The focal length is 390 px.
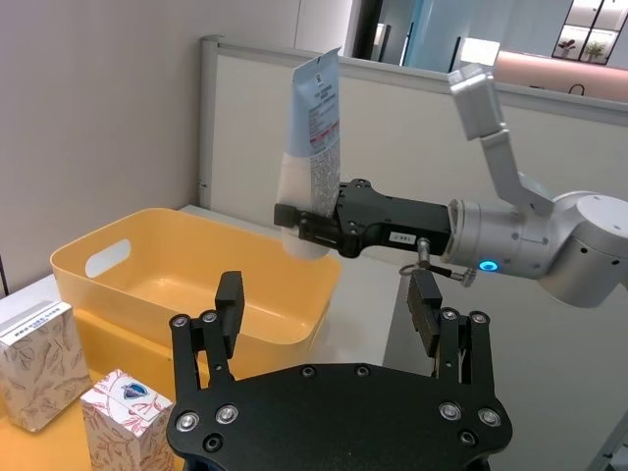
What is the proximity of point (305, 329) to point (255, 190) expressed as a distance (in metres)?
0.379

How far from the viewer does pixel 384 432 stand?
0.316 feet

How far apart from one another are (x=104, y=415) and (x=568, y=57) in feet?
8.435

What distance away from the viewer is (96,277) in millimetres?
497

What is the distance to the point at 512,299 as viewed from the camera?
2.357ft

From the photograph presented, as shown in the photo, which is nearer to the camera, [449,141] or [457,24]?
[449,141]

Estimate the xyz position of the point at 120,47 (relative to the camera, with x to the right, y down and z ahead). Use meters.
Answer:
(-0.289, -0.287, 0.572)

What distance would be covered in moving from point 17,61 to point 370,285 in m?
0.570

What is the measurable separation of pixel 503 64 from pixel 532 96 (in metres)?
1.810

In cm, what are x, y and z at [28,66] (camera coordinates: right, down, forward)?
(-34.3, -20.9, 46.1)

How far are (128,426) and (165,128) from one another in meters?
0.590

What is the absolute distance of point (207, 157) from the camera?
839 millimetres

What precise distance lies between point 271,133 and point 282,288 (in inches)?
13.60

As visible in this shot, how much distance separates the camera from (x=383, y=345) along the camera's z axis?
0.525m

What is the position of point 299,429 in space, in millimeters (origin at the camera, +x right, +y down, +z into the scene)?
(-4, 48, 97)

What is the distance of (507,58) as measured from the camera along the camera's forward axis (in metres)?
2.067

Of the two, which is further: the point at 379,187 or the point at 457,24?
the point at 457,24

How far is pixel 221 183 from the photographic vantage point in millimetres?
848

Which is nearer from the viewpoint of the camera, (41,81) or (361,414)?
(361,414)

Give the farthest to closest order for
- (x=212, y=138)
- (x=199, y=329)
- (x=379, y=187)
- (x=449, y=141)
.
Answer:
(x=212, y=138) → (x=379, y=187) → (x=449, y=141) → (x=199, y=329)

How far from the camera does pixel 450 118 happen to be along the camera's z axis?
632mm

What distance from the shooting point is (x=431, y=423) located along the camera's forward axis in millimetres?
98

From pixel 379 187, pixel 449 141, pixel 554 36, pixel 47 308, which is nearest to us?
pixel 47 308
